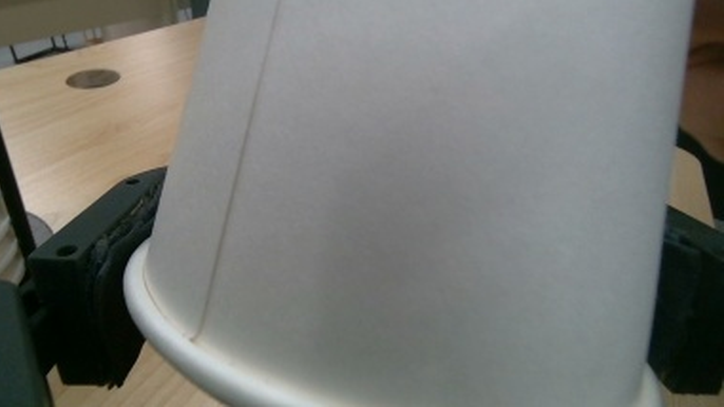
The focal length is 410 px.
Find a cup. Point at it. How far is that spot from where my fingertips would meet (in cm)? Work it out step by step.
Where the fingertips would meet: at (356, 206), depth ≈ 11.4 cm
Cup: at (432, 170), depth ≈ 4.8 cm
Ahead = object depth − fingertip depth = 4.8 − 11.4 = -6.6 cm
Right of the fingertips ≈ 0.3 cm
Down from the fingertips ≈ -0.8 cm
Straight-line distance = √(ahead² + right² + down²) = √((-6.6)² + 0.3² + (-0.8)²) = 6.7 cm
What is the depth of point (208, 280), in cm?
5.7
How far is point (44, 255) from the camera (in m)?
0.065
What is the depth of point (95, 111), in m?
0.357
